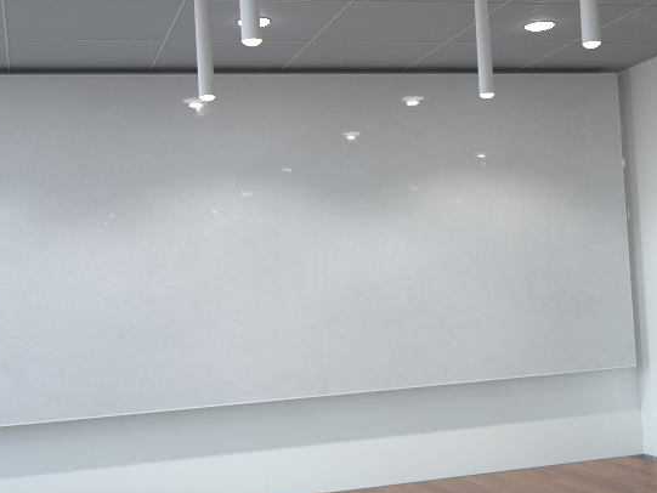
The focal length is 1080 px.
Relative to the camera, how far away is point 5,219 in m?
7.68

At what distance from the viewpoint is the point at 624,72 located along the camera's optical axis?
362 inches

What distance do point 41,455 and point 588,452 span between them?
4434 mm

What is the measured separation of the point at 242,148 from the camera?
321 inches

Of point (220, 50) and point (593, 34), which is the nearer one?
point (593, 34)

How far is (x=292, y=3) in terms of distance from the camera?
6535 mm

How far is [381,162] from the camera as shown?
27.7ft

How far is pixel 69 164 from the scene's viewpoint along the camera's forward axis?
7.82 m

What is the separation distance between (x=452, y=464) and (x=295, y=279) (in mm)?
2021

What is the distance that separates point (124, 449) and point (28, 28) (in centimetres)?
312

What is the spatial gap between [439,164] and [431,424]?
6.86 ft

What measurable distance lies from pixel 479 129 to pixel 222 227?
2237 mm

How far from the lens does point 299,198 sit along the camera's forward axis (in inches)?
325

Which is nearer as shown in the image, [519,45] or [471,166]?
[519,45]

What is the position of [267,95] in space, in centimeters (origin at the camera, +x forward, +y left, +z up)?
(824, 46, 114)

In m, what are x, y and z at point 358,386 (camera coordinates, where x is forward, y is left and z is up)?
(8.28, -0.24, -1.08)

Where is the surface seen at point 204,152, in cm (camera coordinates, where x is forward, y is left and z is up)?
(808, 92, 70)

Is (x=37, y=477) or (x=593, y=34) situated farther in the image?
(x=37, y=477)

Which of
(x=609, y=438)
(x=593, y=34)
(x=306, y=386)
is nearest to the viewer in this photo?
(x=593, y=34)

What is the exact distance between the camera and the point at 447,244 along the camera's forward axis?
8.54 metres

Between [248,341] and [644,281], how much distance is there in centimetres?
343

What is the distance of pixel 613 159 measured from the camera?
8986 millimetres

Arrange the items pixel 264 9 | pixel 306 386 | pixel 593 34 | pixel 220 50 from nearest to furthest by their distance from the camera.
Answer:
pixel 593 34 → pixel 264 9 → pixel 220 50 → pixel 306 386
